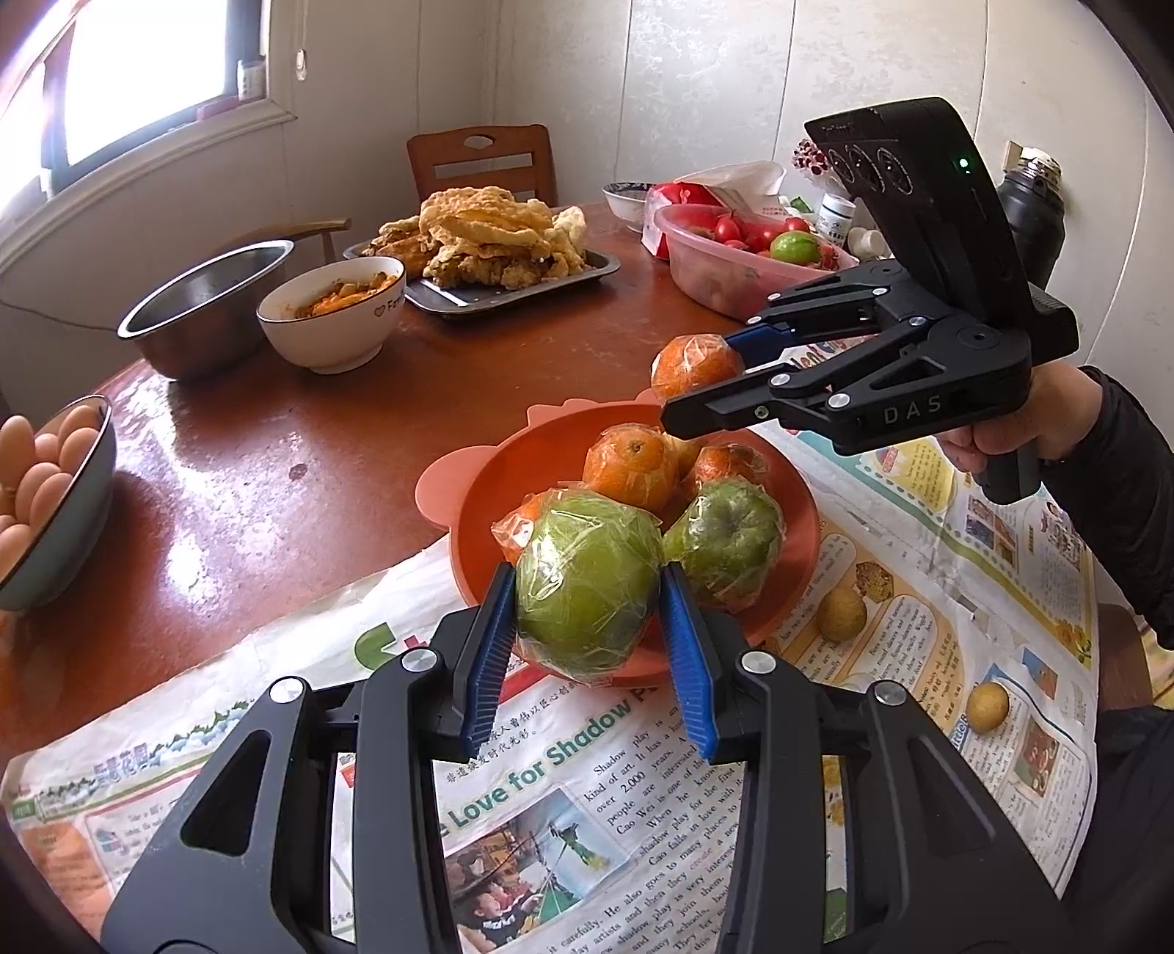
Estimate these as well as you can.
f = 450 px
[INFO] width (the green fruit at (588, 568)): 0.035m
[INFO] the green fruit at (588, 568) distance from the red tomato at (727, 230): 0.435m
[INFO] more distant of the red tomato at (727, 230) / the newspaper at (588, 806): The red tomato
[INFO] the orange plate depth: 0.178m
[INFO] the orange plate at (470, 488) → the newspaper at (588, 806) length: 0.127m
